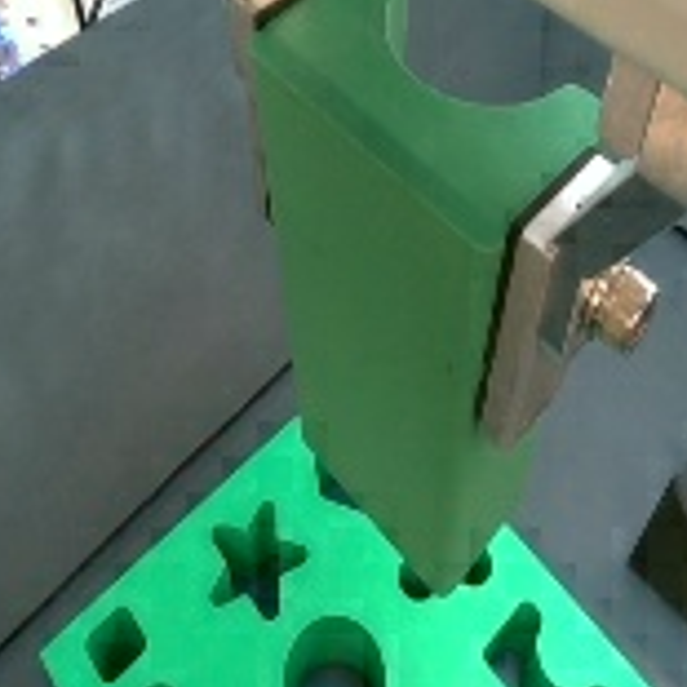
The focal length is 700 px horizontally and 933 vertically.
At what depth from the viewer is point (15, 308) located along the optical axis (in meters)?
0.392

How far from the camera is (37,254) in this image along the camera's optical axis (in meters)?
0.398

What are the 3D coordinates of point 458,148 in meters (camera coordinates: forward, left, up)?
(0.118, -0.019, 0.024)

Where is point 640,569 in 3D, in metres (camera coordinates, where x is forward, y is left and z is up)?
(0.429, -0.188, -0.107)

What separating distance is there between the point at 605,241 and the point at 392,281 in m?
0.040

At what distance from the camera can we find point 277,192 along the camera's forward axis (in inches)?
5.89

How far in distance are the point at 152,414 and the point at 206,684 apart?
0.155 m

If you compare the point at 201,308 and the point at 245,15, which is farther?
the point at 201,308

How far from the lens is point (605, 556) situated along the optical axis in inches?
17.29

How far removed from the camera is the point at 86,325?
1.399ft

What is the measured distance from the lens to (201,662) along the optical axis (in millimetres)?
354

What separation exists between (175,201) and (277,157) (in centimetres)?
33.3

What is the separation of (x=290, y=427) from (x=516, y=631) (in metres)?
0.162

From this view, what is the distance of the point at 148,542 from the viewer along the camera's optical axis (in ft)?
1.457

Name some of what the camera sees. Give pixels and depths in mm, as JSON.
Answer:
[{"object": "green bar", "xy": [396, 254], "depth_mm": 125}]

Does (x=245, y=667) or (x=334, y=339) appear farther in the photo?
(x=245, y=667)

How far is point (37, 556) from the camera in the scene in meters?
0.414

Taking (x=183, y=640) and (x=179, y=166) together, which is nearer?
(x=183, y=640)
